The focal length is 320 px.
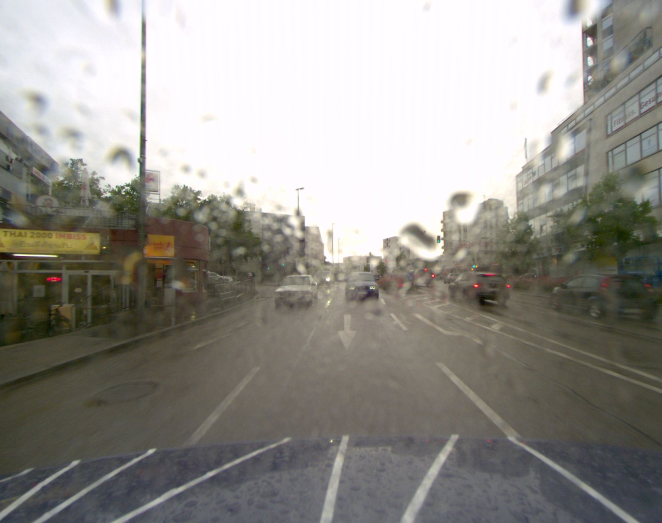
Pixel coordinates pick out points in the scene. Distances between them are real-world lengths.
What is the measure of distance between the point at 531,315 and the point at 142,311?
44.0ft

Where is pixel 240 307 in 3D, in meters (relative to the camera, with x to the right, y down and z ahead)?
(-4.04, 2.09, 14.64)

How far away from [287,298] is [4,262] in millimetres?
9684

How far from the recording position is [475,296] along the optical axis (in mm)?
12860

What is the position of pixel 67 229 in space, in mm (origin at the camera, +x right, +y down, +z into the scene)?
(-9506, -1130, 12210)

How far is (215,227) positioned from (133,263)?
1632 inches

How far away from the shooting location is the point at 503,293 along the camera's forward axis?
1260 centimetres

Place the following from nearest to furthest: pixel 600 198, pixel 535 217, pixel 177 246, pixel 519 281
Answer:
pixel 177 246
pixel 600 198
pixel 519 281
pixel 535 217

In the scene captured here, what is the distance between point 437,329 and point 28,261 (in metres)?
13.9

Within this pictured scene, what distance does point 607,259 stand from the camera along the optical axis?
1263 inches

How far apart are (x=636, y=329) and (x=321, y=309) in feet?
33.2

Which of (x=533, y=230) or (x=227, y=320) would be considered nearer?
(x=227, y=320)

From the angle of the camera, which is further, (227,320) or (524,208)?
(524,208)

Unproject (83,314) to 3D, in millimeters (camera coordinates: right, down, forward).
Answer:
(-9109, 1978, 12331)

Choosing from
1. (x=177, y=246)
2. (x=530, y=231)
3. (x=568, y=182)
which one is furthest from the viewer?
(x=530, y=231)

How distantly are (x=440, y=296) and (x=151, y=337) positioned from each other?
15.4 meters

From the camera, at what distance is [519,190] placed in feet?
159

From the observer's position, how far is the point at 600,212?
81.2 ft

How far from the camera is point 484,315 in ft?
37.0

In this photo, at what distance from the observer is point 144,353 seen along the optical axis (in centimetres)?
713

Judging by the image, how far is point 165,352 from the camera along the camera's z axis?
705cm

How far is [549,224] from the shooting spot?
3989cm
